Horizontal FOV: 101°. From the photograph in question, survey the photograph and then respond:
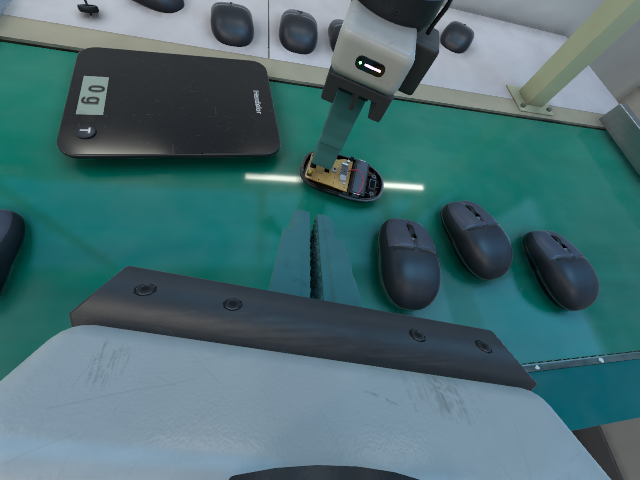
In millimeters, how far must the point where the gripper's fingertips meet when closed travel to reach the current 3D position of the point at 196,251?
137

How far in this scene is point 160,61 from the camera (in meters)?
0.33

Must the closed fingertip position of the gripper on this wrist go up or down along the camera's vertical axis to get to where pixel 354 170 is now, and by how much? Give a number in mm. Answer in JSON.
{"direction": "up", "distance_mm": 78}

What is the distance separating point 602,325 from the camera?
1.069ft

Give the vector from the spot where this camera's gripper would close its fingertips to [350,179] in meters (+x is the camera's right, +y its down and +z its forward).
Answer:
(0.046, -0.068, 0.146)

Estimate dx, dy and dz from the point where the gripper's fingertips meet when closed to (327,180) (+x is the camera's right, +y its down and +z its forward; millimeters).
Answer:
(16, -63, 132)

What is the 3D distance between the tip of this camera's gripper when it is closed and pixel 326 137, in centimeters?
12.1

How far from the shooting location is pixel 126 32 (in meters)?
0.36

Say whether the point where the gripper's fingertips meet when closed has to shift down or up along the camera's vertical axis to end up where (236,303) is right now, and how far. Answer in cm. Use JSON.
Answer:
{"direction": "down", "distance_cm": 2.4}

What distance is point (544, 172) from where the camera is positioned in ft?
1.42

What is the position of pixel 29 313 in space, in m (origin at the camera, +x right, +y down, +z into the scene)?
(-0.231, 0.059, 0.210)

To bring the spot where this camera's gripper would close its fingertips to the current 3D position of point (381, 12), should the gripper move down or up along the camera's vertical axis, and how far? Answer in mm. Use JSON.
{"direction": "up", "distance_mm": 128}

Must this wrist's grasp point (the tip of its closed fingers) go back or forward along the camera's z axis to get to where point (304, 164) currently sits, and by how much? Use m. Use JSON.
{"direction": "forward", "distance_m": 0.141}

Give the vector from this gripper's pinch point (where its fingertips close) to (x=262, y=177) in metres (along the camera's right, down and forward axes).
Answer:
(-0.060, -0.066, 0.126)

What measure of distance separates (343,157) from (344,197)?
62 mm

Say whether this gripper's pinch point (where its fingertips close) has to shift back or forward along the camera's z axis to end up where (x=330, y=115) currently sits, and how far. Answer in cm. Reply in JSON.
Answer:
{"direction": "forward", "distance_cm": 5.4}

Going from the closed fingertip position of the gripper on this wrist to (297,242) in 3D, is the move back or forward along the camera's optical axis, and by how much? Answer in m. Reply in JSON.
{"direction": "back", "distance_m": 0.055}

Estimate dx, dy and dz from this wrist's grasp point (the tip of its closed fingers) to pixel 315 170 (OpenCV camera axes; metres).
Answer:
(0.002, -0.075, 0.130)

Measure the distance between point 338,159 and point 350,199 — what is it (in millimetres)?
65

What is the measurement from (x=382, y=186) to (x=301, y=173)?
10.3 cm
